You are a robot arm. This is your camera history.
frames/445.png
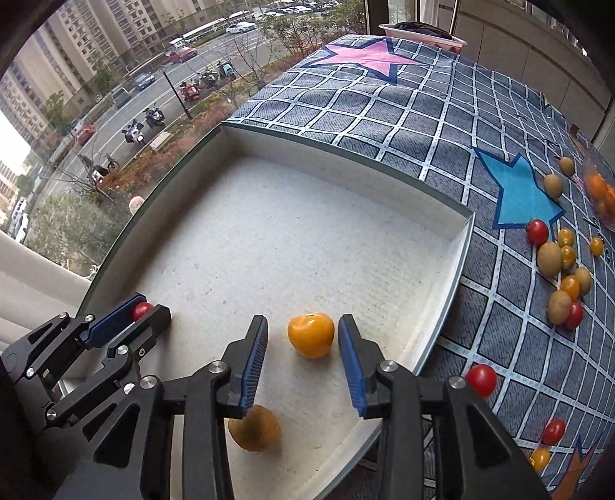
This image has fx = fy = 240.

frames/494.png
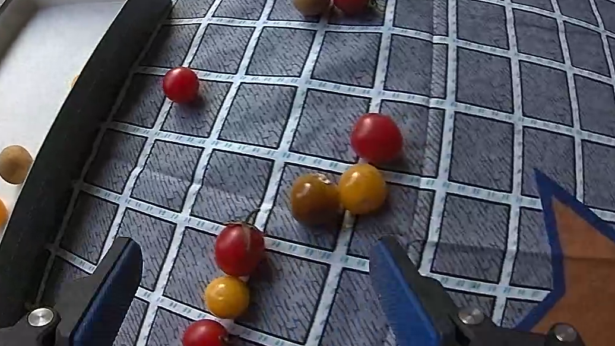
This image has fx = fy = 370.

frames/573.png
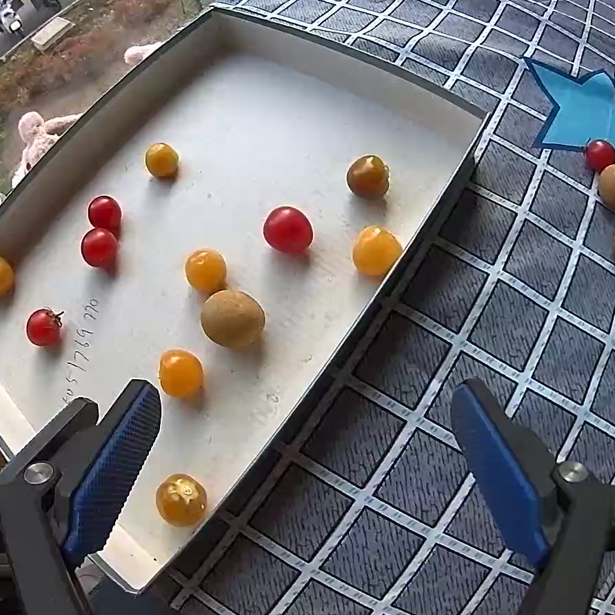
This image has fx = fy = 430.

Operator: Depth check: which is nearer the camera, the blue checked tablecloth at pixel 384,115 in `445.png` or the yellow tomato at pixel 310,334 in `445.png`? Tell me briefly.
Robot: The nearer one is the yellow tomato.
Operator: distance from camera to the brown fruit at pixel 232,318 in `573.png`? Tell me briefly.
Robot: The camera is 18.2 centimetres from the brown fruit at pixel 232,318 in `573.png`.
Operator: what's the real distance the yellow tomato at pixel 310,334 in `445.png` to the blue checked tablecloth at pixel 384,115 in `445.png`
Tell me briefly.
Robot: approx 22.5 centimetres
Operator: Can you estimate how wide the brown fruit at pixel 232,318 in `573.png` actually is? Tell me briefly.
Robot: Close to 3.0 centimetres.
